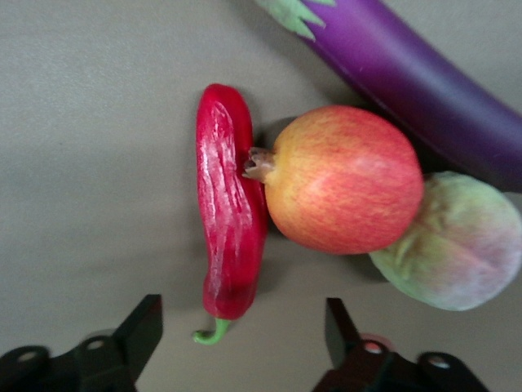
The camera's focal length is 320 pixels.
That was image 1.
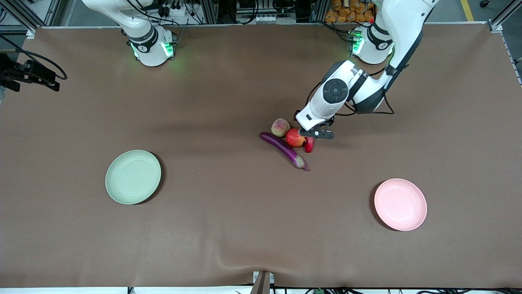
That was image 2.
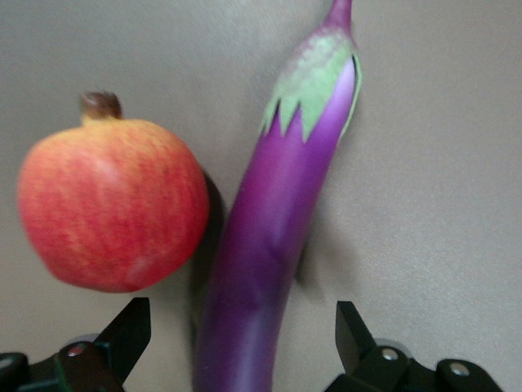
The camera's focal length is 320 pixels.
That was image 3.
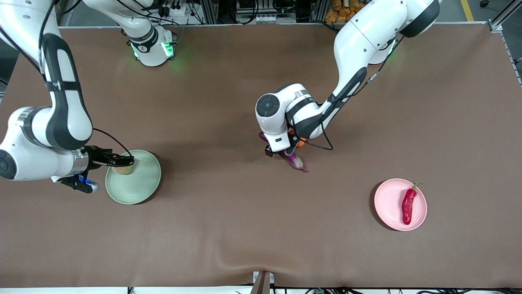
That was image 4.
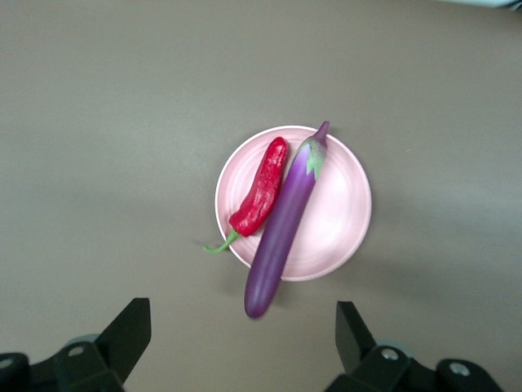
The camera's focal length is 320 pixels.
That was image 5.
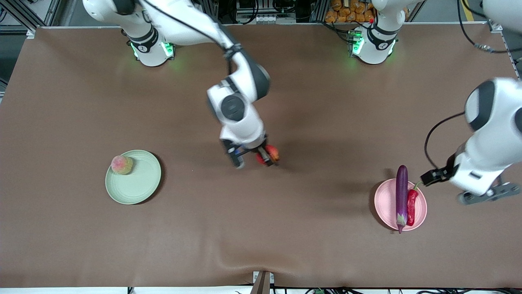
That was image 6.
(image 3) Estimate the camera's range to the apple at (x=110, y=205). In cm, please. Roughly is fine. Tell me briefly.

Roughly 11 centimetres.

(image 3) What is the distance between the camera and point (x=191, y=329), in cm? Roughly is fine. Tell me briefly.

Looks like 18 centimetres.

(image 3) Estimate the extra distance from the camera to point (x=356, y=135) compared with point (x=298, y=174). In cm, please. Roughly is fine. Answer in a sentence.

That's about 3 centimetres.

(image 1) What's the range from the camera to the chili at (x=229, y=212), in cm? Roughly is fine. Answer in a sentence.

I'd estimate 17 centimetres.

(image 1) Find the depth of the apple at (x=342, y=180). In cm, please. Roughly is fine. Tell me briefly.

Roughly 13 centimetres from the viewpoint.

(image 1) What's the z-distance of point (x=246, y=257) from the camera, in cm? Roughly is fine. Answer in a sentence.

It's about 18 centimetres away.

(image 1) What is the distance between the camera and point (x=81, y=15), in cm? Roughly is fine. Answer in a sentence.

Point (x=81, y=15) sits about 16 centimetres away.

